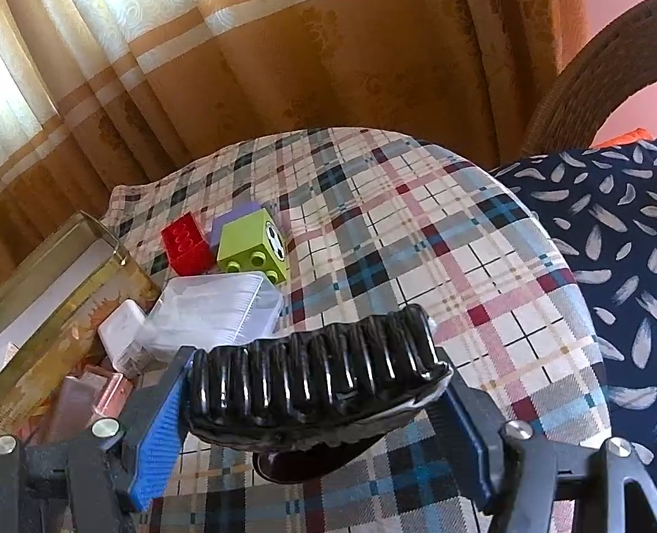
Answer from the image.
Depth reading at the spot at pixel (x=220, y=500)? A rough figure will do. It's about 13 centimeters away.
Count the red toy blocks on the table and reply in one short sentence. There is one red toy block on the table.
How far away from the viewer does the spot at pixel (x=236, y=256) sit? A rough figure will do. That's 21 centimeters.
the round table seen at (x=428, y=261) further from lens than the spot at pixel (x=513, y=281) Yes.
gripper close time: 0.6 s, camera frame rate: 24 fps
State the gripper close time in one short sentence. The gripper close time is 0.6 s.
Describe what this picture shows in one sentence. A gripper holds a shiny black ridged object above a round table with a plaid cloth, where toy blocks, a clear plastic container and a box sit in front of a golden-brown curtain.
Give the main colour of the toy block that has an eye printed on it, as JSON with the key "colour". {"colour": "green"}
